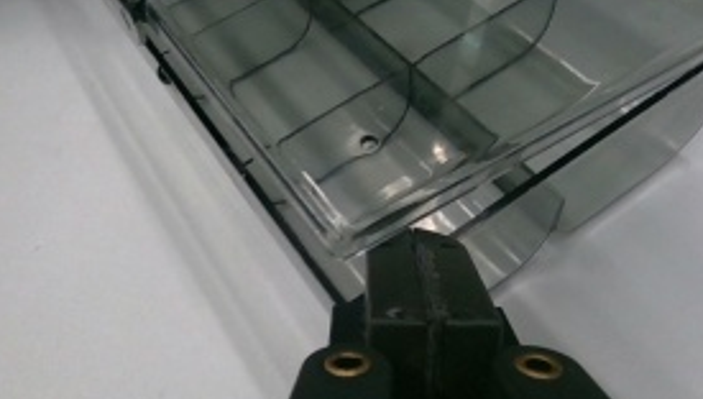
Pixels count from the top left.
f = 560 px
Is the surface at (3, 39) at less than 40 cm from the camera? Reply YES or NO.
YES
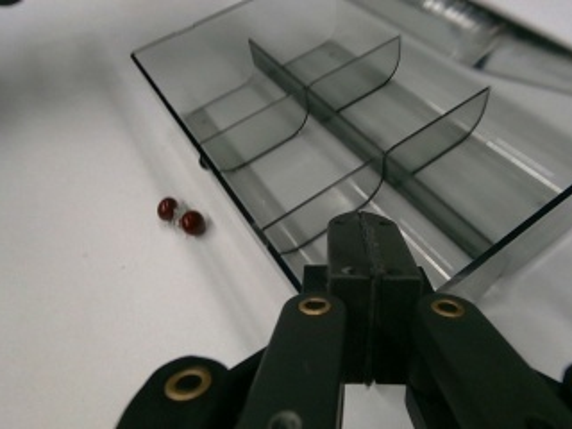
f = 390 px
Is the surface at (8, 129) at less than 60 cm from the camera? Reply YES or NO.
YES
